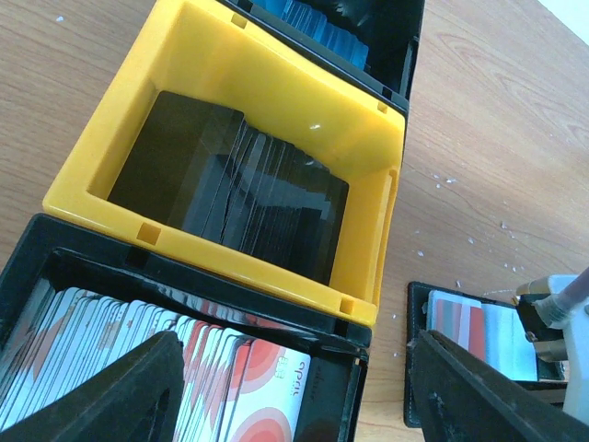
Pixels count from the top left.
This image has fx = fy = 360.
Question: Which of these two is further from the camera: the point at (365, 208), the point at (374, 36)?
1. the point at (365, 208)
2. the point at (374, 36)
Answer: 2.

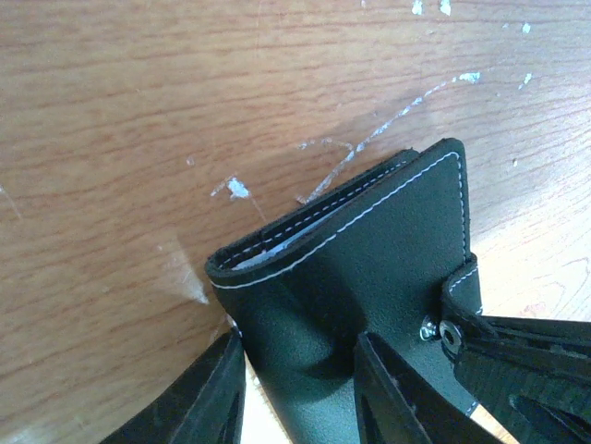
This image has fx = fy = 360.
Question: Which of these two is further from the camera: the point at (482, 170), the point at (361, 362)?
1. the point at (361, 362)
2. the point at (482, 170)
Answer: 2.

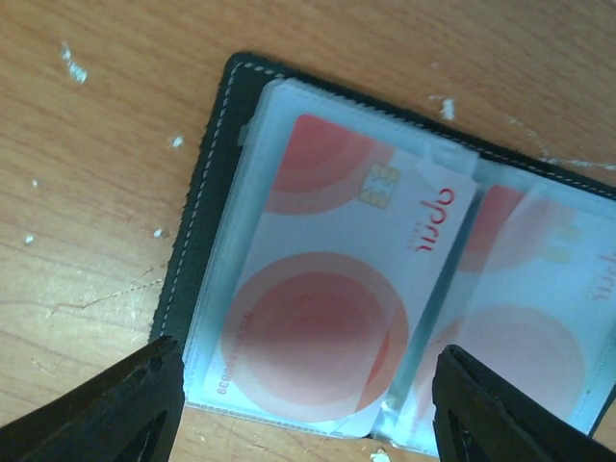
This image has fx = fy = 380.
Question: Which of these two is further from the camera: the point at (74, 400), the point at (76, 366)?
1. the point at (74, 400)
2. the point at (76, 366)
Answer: 2.

